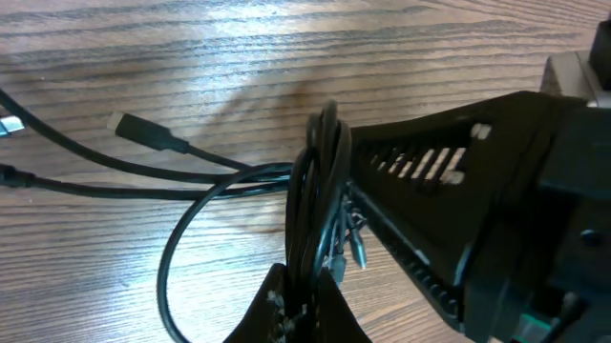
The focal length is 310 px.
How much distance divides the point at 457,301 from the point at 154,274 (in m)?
0.195

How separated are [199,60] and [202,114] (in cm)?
3.3

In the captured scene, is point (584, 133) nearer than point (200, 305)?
Yes

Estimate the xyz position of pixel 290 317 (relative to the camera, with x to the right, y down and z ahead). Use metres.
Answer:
(-0.004, 0.038, 0.081)

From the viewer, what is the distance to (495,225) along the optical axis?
0.084m

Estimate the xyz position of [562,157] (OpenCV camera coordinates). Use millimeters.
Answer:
(69, -4, 83)

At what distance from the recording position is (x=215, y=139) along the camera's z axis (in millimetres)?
206

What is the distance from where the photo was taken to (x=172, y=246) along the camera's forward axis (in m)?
0.214

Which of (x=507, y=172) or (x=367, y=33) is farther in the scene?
(x=367, y=33)

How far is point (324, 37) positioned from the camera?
212 mm

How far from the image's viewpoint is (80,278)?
0.656ft

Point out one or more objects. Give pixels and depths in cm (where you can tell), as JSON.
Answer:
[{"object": "black plug", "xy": [143, 131], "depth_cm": 18.8}, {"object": "cables", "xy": [320, 191]}]

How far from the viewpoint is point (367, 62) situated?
23.0 cm

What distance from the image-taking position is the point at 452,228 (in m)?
0.088

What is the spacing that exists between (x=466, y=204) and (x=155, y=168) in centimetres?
17.9

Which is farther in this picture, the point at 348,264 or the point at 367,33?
the point at 348,264

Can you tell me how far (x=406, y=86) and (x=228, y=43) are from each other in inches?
5.57

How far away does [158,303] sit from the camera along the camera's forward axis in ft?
0.734
